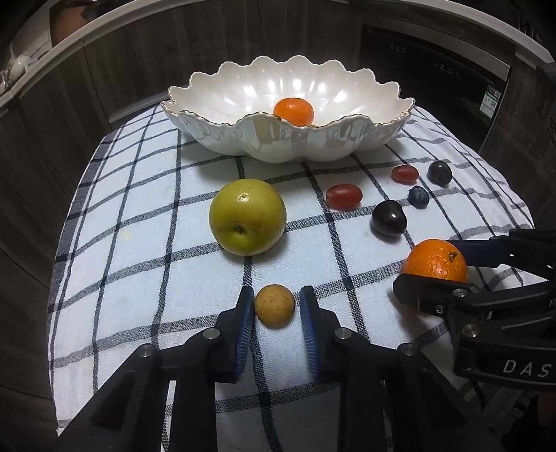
Quick one: depth of pixel (316, 234)? (Unit: inches)
=> 6.1 inches
How far is pixel (402, 259) from where the picture was taken? (Unit: inches)
=> 5.5 inches
Estimate the distance from the camera to pixel (277, 107). (Unit: inches)
=> 8.4 inches
Depth to pixel (311, 134), please. (Unit: inches)
=> 5.5 inches
Tell me how far into the scene pixel (360, 359) sits, measured from the camera. (Unit: inches)
=> 2.4 inches
